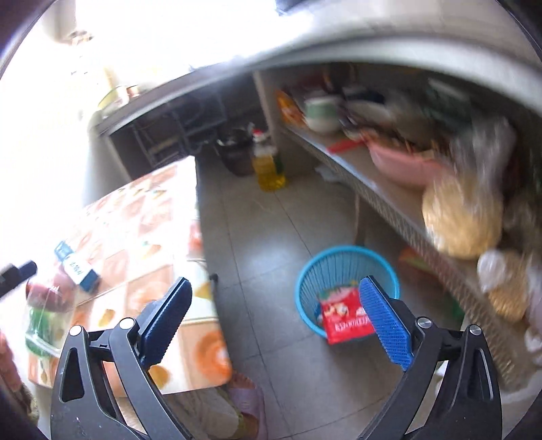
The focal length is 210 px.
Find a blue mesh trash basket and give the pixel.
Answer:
(345,260)

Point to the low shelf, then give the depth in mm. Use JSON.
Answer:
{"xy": [389, 189], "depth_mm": 435}

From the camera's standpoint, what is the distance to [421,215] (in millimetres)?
356

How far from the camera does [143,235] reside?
331 millimetres

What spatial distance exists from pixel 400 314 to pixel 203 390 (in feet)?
0.628

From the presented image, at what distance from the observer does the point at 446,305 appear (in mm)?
482

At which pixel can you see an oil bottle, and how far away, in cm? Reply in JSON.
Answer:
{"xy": [267, 166], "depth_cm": 108.4}

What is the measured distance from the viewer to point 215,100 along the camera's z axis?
1.209 meters

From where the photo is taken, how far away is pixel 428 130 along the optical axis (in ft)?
1.221

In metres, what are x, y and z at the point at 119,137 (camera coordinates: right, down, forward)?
(-1.065, -0.574, 1.020)

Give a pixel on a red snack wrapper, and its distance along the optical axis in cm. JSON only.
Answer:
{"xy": [345, 318], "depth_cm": 41.4}

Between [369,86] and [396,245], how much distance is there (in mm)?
779

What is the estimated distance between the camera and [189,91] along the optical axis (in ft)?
3.042

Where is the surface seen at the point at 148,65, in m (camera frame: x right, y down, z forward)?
(-1.012, -1.236, 1.044)

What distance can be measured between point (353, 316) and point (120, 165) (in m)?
1.443

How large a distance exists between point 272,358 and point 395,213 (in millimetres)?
531

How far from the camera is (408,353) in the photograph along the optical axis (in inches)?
2.02

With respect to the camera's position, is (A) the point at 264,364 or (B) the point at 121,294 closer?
(B) the point at 121,294

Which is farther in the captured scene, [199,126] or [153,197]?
[199,126]

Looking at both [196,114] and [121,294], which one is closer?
[121,294]

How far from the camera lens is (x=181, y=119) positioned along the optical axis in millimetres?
1255
